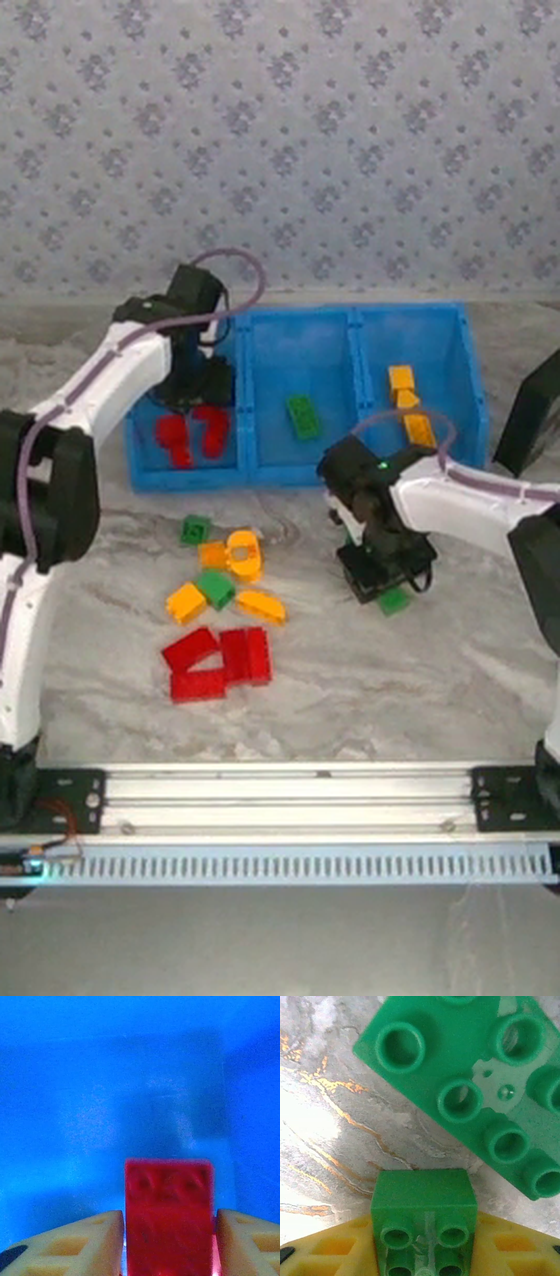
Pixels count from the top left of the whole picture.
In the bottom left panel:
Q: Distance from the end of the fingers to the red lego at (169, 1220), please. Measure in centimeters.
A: 1.4 cm
